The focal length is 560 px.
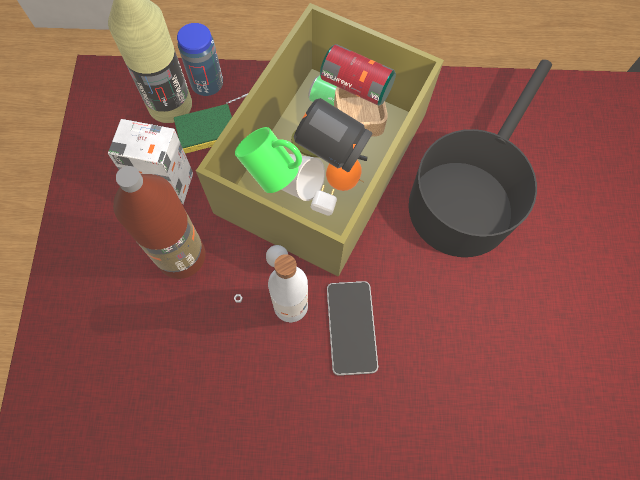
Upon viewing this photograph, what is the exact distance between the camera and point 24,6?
2.16 meters

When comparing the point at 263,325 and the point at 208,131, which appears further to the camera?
the point at 208,131

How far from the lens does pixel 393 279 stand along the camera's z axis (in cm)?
99.0

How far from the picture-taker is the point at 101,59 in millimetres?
1144

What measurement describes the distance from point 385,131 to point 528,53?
148.7 cm

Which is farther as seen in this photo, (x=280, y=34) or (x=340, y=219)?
(x=280, y=34)

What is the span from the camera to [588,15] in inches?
92.27

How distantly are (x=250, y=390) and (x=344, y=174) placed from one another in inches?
15.93

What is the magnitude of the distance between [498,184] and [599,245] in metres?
0.21

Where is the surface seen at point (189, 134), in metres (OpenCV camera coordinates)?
(-0.248, -0.201, 1.056)

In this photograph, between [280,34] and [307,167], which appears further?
[280,34]

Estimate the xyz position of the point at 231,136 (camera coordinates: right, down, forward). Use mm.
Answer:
(-145, -170, 913)

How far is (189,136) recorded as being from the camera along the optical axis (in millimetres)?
1055

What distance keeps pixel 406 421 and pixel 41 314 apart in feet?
2.12

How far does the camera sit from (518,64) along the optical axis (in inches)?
88.57

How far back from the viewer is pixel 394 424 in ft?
2.96

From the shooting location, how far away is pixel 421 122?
1104mm

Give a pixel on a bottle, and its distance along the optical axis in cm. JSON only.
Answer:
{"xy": [158, 222], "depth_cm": 76.5}

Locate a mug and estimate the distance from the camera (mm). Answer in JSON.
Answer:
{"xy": [268, 159], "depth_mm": 878}
